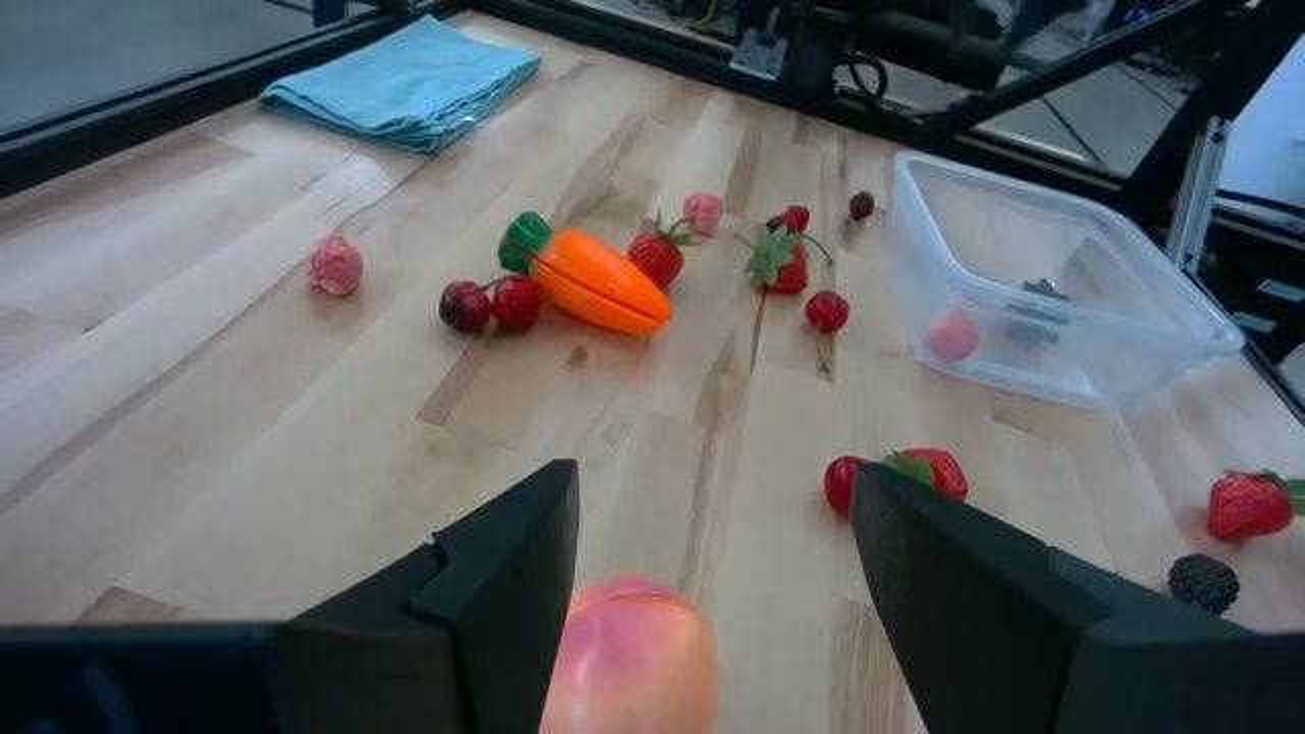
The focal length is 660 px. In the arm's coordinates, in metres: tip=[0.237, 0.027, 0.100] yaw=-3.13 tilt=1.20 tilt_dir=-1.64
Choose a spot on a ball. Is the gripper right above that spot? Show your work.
Ball: pixel (627, 653)
Spot straight below the gripper: (614, 723)
Gap right in the image ~ 0.002 m
Gap up in the image ~ 0.017 m
Image right, in the arm's axes = (cos(yaw), sin(yaw)) = (cos(-3.13), sin(-3.13)) = (-1.000, -0.012)
Image up, in the arm's axes = (-sin(yaw), cos(yaw)) = (0.012, -1.000)
Move = gap right * image right + gap up * image up = 0.002 * (-1.000, -0.012) + 0.017 * (0.012, -1.000) = (-0.002, -0.017) m
Target = tip + move = (0.237, 0.027) + (-0.002, -0.017) = (0.235, 0.010) m
Length of the move = sqrt((-0.002)**2 + (-0.017)**2) = 0.017 m
Lined up (within 0.02 m)? 0.017 < 0.02, so yes
